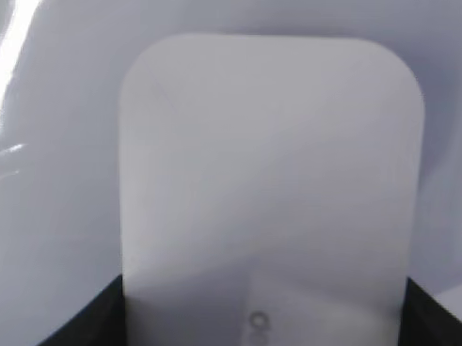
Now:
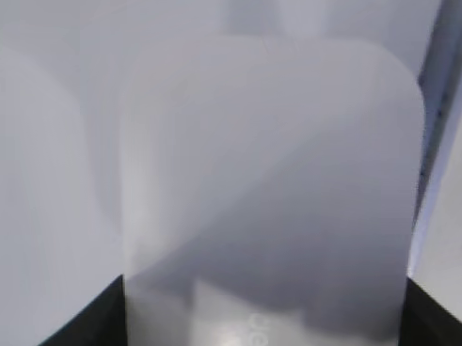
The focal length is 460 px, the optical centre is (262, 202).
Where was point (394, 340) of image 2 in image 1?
moved
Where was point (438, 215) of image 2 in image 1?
out of view
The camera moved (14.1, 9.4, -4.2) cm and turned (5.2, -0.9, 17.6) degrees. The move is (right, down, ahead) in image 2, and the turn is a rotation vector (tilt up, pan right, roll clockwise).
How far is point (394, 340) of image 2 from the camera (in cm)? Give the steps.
Match in image 1: it moved, so can't triangulate
Estimated depth ≈ 10.2 cm
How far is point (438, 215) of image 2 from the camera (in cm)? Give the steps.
Match in image 1: out of view, so can't triangulate
Estimated depth ≈ 21.3 cm
